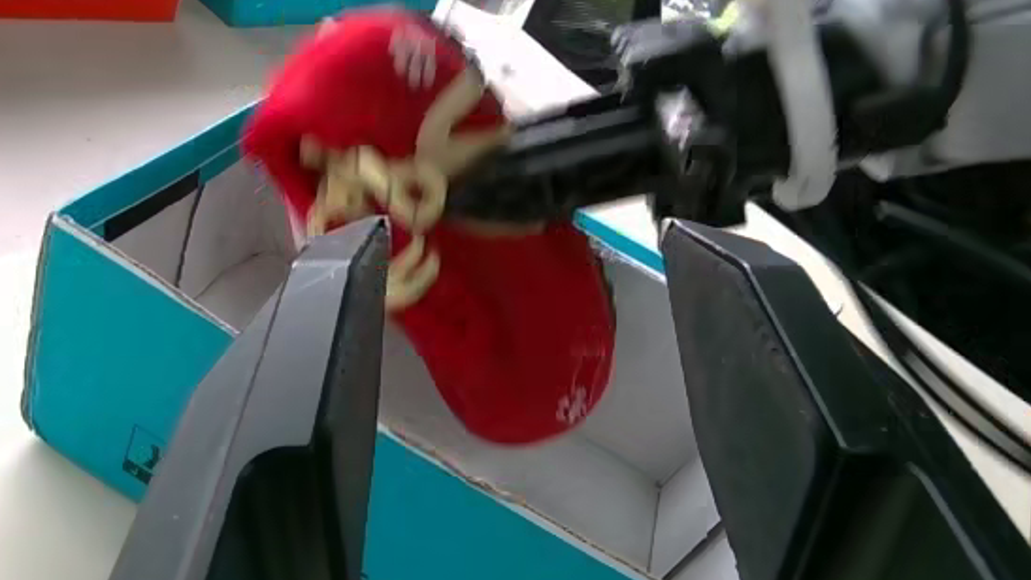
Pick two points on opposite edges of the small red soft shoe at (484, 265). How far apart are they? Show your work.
Physical size: about 13.3 cm
Edge pixels: (304, 40), (594, 401)
Size in pixels = sqrt((594 - 304)^2 + (401 - 40)^2) = 463 px
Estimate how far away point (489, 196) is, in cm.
19.9
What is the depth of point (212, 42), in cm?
45.0
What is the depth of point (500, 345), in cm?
21.1
